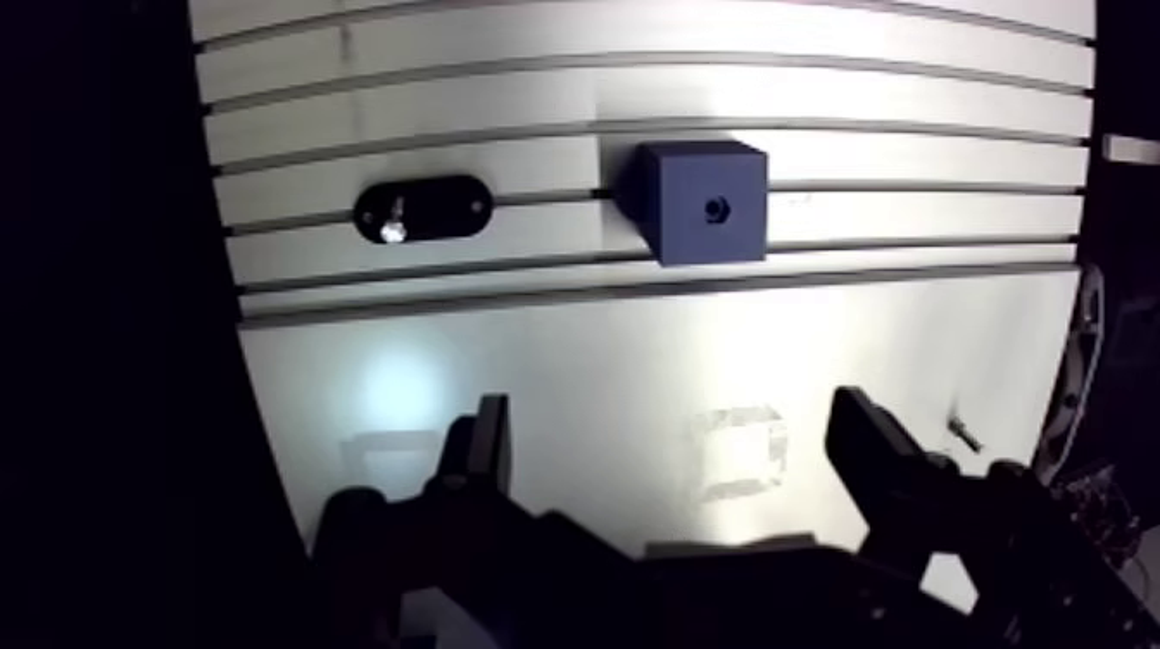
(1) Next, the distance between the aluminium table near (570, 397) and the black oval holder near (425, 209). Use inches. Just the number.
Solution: 7.5
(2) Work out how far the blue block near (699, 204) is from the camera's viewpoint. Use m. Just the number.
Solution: 0.419
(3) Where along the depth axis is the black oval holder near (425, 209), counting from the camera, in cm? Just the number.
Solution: 46.7
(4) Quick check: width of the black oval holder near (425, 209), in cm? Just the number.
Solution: 4.6
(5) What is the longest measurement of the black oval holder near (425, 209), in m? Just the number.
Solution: 0.107
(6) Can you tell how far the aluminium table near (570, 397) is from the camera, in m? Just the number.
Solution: 0.538
